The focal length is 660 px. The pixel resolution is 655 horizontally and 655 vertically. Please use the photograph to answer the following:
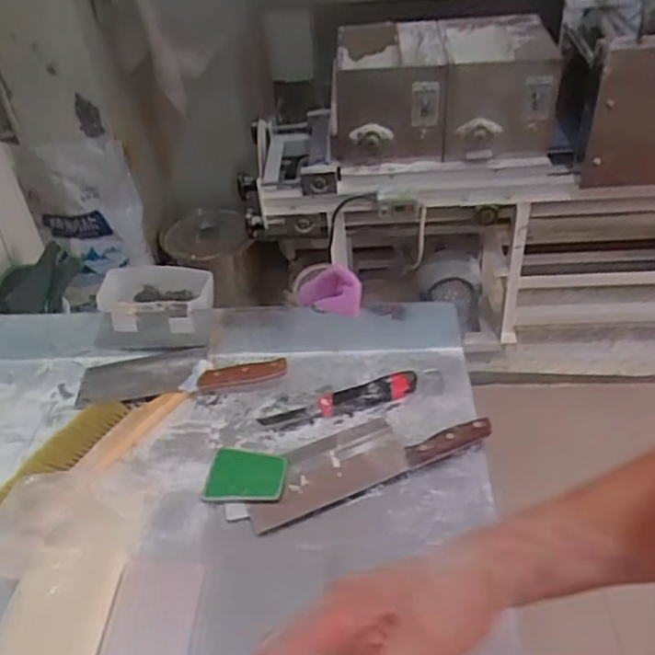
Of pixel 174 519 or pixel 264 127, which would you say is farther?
pixel 264 127

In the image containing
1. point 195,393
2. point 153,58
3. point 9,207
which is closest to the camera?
point 195,393

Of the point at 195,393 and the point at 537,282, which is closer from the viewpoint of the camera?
the point at 195,393

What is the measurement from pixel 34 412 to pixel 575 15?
5.621ft

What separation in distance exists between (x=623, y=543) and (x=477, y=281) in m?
1.96

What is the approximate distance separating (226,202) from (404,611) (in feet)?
6.61

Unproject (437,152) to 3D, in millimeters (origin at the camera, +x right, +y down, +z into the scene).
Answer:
(281, -448, 1701)

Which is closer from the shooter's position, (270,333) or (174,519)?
(174,519)

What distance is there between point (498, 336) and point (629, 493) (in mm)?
1809

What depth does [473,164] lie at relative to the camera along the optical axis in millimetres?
1736

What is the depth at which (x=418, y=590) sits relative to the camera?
0.35 meters

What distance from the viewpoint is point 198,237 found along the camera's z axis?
225.0cm

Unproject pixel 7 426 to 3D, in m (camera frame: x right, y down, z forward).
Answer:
(-0.447, 0.138, 0.930)

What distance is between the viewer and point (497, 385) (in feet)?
7.07

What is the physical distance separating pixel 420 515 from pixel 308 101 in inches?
61.87

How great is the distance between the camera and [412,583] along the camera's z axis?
350 millimetres

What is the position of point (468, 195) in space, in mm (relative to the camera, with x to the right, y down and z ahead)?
(378, -353, 1778)

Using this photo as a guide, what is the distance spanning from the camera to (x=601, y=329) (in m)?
2.25

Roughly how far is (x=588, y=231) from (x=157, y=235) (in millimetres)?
1489

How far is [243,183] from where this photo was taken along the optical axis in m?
1.67

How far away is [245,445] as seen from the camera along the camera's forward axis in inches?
34.96

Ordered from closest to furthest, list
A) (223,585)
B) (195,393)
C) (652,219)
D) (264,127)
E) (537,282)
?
(223,585) → (195,393) → (264,127) → (537,282) → (652,219)

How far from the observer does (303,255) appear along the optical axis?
2.50 m
